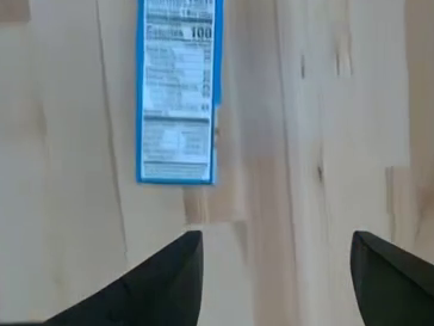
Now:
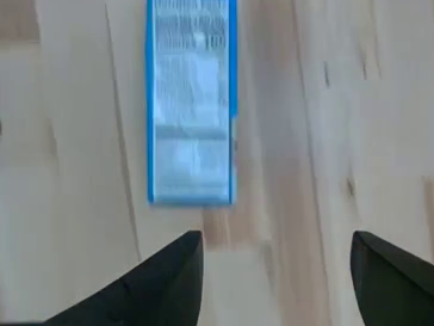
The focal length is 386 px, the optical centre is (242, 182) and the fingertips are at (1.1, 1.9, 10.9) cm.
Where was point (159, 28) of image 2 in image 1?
[149, 18]
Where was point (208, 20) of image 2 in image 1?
[195, 13]
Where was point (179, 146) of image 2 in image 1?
[165, 130]
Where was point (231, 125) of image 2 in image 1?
[214, 112]
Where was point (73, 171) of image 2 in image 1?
[61, 149]
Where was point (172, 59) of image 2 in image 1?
[160, 48]
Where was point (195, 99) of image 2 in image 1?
[181, 86]
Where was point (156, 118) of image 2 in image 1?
[145, 103]
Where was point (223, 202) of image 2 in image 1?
[204, 182]
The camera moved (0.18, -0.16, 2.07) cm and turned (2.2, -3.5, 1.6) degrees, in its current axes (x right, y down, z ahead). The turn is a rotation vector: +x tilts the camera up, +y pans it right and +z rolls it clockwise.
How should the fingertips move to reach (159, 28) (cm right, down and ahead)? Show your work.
Match in image 1: (149, 18)
Lens distortion: small
Without the rotation = (149, 18) rotated by (-2.2, 3.5, -1.6) degrees = (171, 39)
Parallax in x = 171 - 159 = 12 px
Pixels from centre = 171 - 242 = -71 px
Depth = (focal length * move right - pixels from centre * move ahead) / parallax = (386 * 0.18 - (-71) * 2.07) / 12 = (69.48 - (-146.97)) / 12 = 216.45 / 12 = 18.0 cm
Right of the camera = (x - centre x) * depth / focal length = (159 - 242) * 18.0 / 386 = -3.9 cm
Down from the camera = (y - centre y) * depth / focal length = (28 - 182) * 18.0 / 386 = -7.2 cm
From the fingertips = (right, down, depth) - fingertips = (-3.9, -7.2, 18.0) - (1.1, 1.9, 10.9) = (-5.0, -9.1, 7.1) cm
Would the fingertips close on that exact spot? no
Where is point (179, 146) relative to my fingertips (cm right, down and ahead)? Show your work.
Match in image 1: (165, 130)
Lens distortion: small
Without the rotation = (165, 130) rotated by (-2.2, 3.5, -1.6) degrees = (188, 147)
Parallax in x = 188 - 179 = 9 px, too small to triangulate
Depth by eye ~ 18.9 cm
Right of the camera = (x - centre x) * depth / focal length = (179 - 242) * 18.9 / 386 = -3.1 cm
Down from the camera = (y - centre y) * depth / focal length = (146 - 182) * 18.9 / 386 = -1.8 cm
From the fingertips = (right, down, depth) - fingertips = (-3.1, -1.8, 18.9) - (1.1, 1.9, 10.9) = (-4.2, -3.7, 8.0) cm
Would the fingertips close on that exact spot? no
